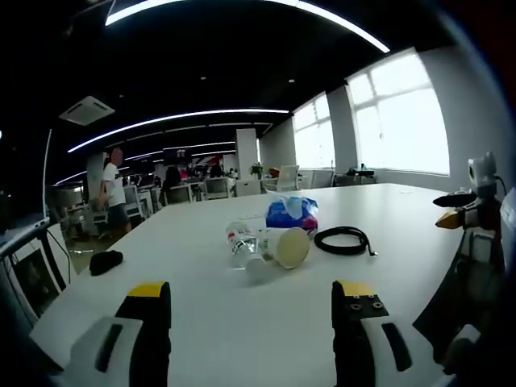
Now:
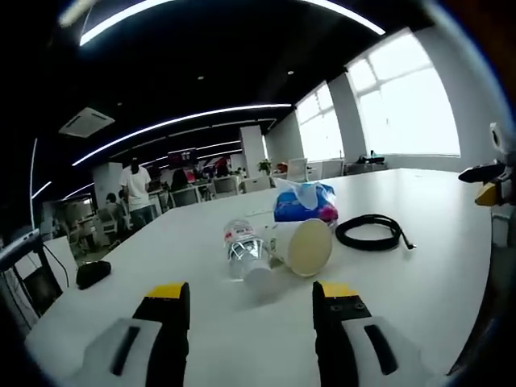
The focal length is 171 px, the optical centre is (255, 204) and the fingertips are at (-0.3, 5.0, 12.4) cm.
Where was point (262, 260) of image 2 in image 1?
[258, 254]
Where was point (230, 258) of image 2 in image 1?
[234, 252]
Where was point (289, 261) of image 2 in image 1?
[278, 257]
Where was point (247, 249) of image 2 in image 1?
[247, 246]
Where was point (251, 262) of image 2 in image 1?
[250, 255]
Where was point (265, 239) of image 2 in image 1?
[260, 240]
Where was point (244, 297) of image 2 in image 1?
[243, 281]
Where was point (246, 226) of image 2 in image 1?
[245, 228]
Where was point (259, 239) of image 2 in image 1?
[256, 239]
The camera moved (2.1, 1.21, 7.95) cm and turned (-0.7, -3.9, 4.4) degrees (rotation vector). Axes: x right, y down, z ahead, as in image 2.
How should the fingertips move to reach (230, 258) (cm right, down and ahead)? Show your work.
Match in image 1: (234, 252)
Lens distortion: small
Corrected for the turn = (234, 252) rotated by (0.7, 3.9, -4.4) degrees = (249, 251)
Parallax in x = 249 - 230 = 19 px
Pixels from centre = 249 - 255 = -6 px
Depth = (focal length * move right - pixels from centre * move ahead) / parallax = (171 * 2.1 - (-6) * 7.95) / 19 = (359.1 - (-47.7)) / 19 = 406.8 / 19 = 21.4 cm
Right of the camera ~ -3.2 cm
Down from the camera ~ 7.0 cm
Offset = (right, down, depth) - fingertips = (-3.2, 7.0, 21.4) - (-0.3, 5.0, 12.4) = (-2.9, 2.0, 9.0) cm
Would closing now pinch that exact spot? no
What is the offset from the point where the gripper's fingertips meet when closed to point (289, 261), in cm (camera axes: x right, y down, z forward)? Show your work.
Match in image 1: (278, 257)
Lens distortion: small
Corrected for the turn = (278, 257) rotated by (0.7, 3.9, -4.4) degrees = (294, 253)
Parallax in y = 253 - 261 = -8 px, too small to triangulate
Depth by eye ~ 18.6 cm
Right of the camera ~ 4.0 cm
Down from the camera ~ 6.6 cm
Offset = (right, down, depth) - fingertips = (4.0, 6.6, 18.6) - (-0.3, 5.0, 12.4) = (4.3, 1.6, 6.2) cm
Would closing now pinch that exact spot? no
